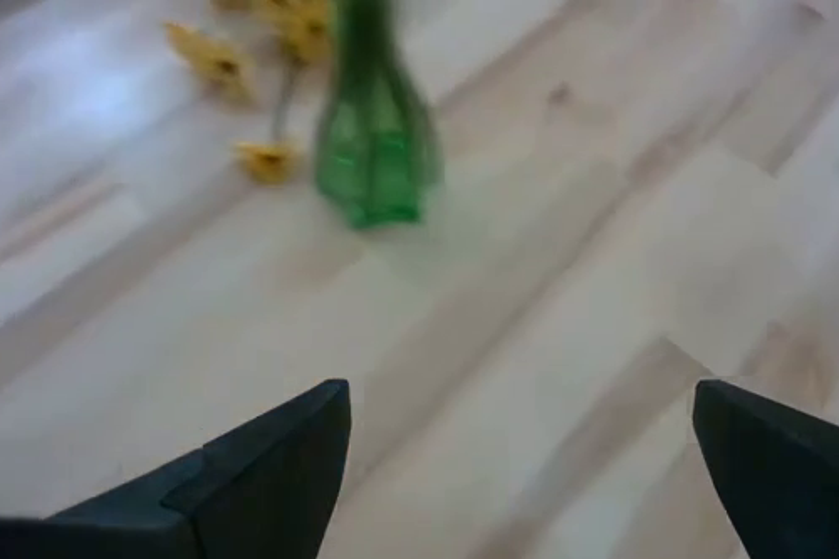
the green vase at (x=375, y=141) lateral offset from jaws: left by 6 cm
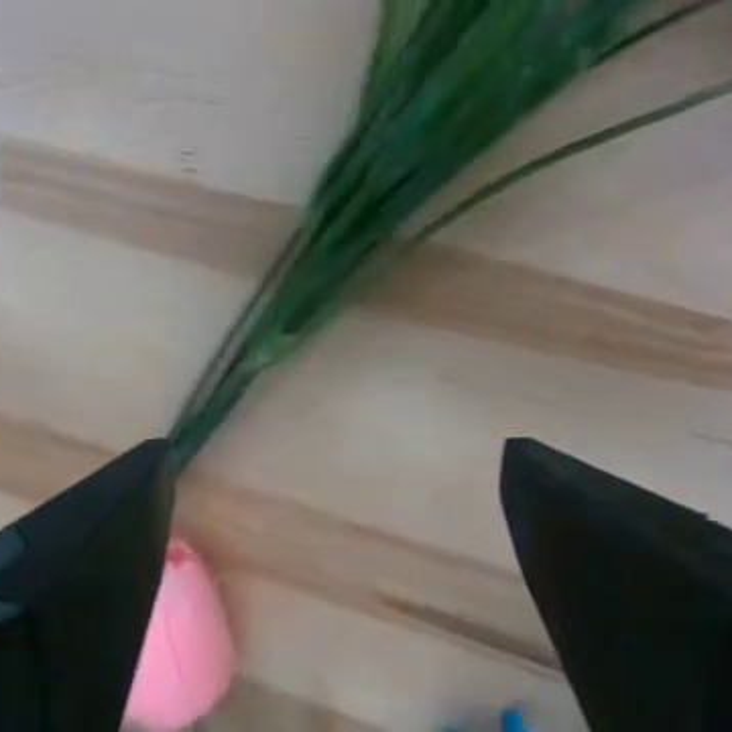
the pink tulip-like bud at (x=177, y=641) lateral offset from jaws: left by 4 cm
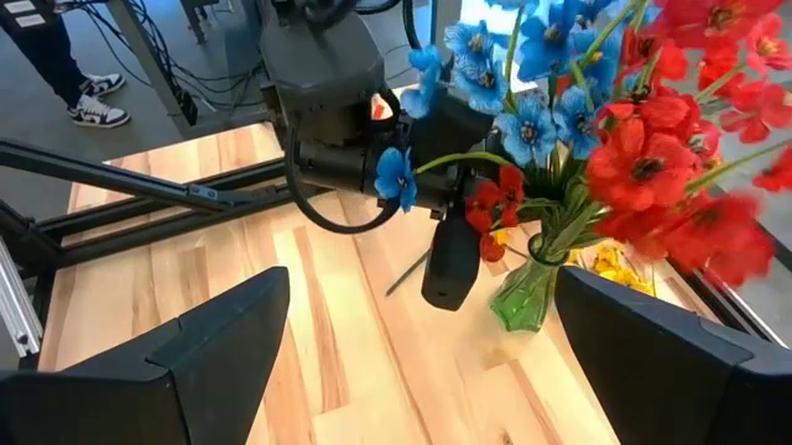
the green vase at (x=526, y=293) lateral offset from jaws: right by 12 cm
